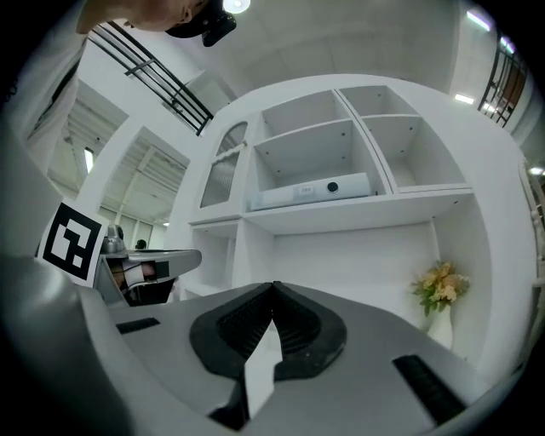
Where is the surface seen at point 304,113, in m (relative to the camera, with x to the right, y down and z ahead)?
(0.173, -0.581, 0.588)

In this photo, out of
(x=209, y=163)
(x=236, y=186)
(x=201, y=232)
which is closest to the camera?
(x=236, y=186)

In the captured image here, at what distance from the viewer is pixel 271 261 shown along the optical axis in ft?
1.704

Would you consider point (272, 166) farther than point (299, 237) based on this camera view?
Yes

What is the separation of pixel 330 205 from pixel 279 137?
347 mm

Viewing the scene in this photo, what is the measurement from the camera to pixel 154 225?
15.589 ft

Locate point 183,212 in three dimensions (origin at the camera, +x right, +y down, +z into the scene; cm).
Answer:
(-84.5, -5.6, 107.0)

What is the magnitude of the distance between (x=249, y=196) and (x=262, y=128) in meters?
0.434

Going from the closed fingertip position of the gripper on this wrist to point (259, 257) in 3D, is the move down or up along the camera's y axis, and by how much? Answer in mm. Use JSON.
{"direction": "down", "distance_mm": 84}

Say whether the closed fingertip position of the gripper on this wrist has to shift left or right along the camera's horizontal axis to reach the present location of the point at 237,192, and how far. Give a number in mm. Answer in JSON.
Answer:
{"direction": "left", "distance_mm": 112}

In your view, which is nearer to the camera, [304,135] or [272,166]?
[304,135]

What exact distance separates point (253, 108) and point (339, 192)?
1.623m

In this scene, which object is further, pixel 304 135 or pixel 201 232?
pixel 201 232

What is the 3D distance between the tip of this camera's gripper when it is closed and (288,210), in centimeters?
23.3

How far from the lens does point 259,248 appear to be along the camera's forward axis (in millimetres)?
449

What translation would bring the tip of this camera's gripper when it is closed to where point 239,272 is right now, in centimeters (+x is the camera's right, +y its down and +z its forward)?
(-8.6, 9.6, 23.0)

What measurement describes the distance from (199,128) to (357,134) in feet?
8.335

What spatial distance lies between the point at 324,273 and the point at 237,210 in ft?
1.249

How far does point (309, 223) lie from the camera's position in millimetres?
399

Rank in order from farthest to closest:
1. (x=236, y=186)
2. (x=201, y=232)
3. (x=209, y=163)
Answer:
(x=209, y=163) > (x=201, y=232) > (x=236, y=186)

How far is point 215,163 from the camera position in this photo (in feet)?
1.861

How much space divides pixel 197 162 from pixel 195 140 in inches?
23.67

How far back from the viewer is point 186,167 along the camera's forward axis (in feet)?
5.365

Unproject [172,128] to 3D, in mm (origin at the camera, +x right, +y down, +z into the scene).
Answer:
(-1327, -1190, 1227)

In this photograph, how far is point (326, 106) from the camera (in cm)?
53.2

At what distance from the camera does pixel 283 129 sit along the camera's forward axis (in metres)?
0.691

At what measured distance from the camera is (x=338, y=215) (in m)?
0.322
